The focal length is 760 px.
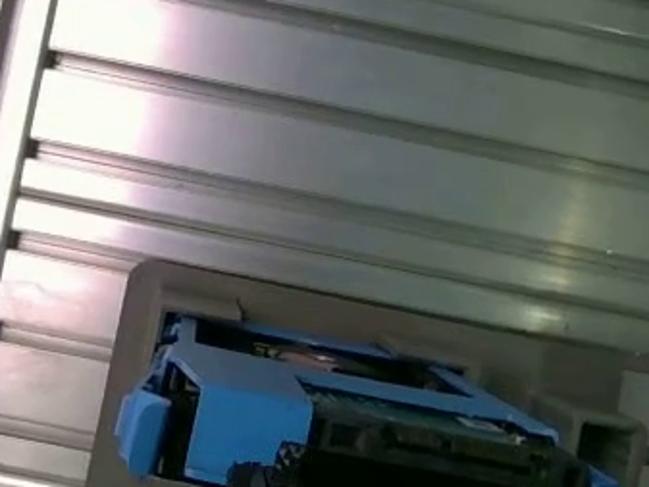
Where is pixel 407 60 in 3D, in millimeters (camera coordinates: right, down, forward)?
(36, -80, 337)

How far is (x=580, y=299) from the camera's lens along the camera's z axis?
1.164ft

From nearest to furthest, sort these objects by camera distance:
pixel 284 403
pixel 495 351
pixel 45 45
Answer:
pixel 284 403 → pixel 45 45 → pixel 495 351

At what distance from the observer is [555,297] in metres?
0.35

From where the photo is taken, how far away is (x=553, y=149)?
349 millimetres

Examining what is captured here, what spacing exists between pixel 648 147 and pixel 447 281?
0.354 feet

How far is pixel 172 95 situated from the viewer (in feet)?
1.06

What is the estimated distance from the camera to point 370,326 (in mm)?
334

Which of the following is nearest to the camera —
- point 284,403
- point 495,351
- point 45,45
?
point 284,403

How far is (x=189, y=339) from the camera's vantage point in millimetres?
239

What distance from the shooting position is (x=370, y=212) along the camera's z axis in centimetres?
33.9

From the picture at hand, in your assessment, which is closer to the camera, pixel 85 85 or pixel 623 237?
pixel 85 85

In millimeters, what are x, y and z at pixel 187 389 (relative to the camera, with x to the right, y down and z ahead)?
(-34, 36, 186)

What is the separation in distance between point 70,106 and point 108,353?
10.8cm

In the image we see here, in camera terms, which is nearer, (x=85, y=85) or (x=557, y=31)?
(x=85, y=85)

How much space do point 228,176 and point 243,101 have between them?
3.3cm

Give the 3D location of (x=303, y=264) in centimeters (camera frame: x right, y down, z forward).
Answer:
(-1.0, 0.9, 33.5)

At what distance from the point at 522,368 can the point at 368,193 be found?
10.1 cm

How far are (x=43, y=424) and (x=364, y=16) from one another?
226mm

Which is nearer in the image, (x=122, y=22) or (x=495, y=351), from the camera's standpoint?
(x=122, y=22)

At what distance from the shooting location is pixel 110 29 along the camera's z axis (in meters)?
0.32

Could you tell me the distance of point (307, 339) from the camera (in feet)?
1.02

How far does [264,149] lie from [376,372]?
108 millimetres
